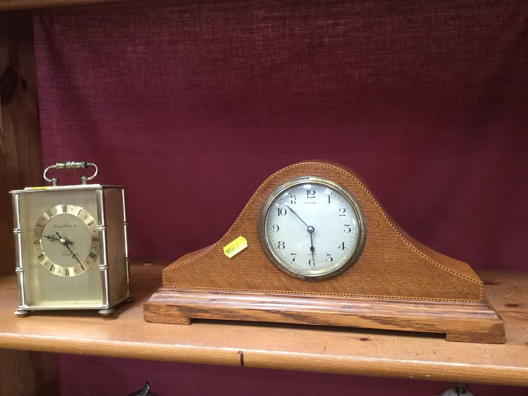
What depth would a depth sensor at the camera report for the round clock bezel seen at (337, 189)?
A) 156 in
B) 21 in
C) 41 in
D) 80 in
B
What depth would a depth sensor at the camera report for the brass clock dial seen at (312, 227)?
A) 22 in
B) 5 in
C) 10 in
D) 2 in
A
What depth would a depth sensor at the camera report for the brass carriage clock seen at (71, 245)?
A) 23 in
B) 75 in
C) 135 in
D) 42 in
A
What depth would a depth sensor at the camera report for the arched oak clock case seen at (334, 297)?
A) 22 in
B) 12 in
A
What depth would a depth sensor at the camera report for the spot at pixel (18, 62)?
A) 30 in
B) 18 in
A
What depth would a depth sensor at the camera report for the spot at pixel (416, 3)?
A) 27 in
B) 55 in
A
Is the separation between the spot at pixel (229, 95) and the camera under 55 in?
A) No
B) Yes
B
